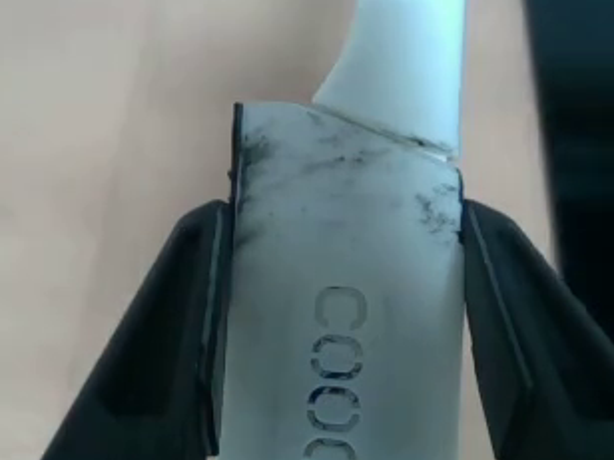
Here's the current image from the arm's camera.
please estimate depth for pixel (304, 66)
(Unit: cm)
35.3 cm
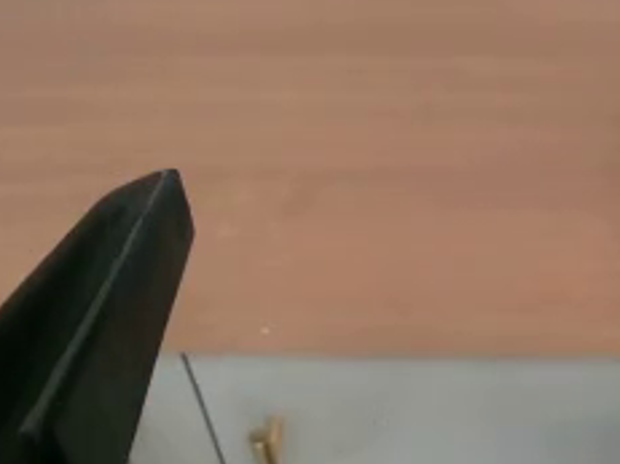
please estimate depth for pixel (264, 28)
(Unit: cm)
60.9 cm
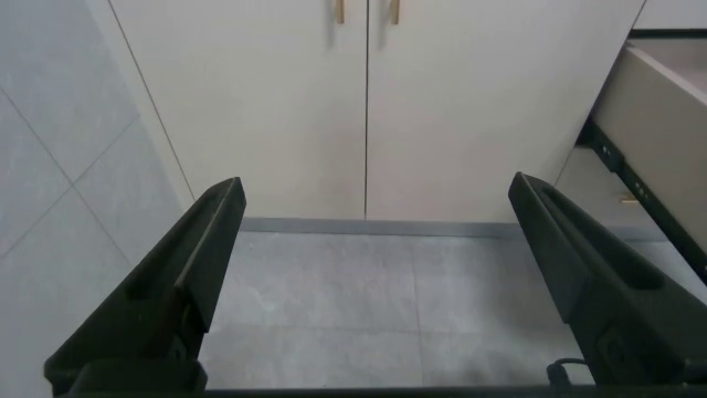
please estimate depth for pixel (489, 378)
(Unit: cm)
70.6 cm
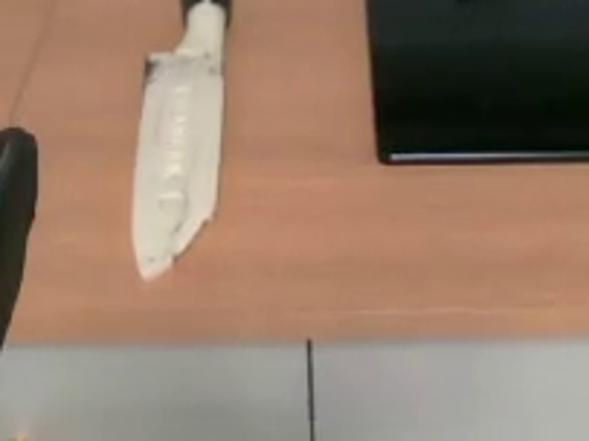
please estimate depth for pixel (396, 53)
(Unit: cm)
50.4 cm
